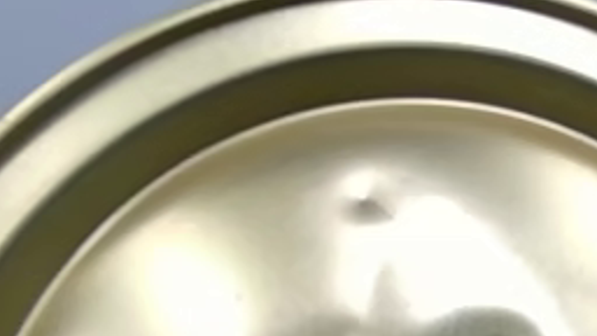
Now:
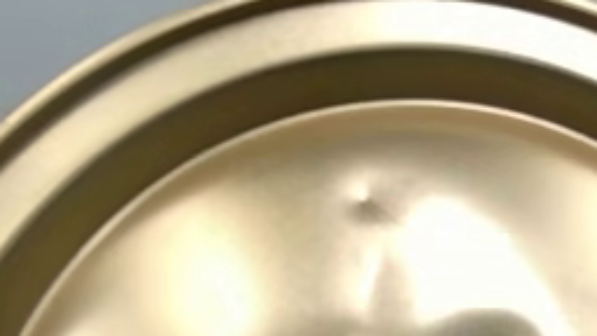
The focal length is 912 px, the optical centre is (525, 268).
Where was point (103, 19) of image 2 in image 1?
[29, 33]
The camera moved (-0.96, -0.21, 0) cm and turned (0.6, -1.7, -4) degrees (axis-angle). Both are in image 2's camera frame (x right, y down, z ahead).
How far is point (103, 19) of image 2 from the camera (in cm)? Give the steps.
Match in image 1: (29, 33)
Lens distortion: too large to triangulate
Depth ≈ 37.1 cm
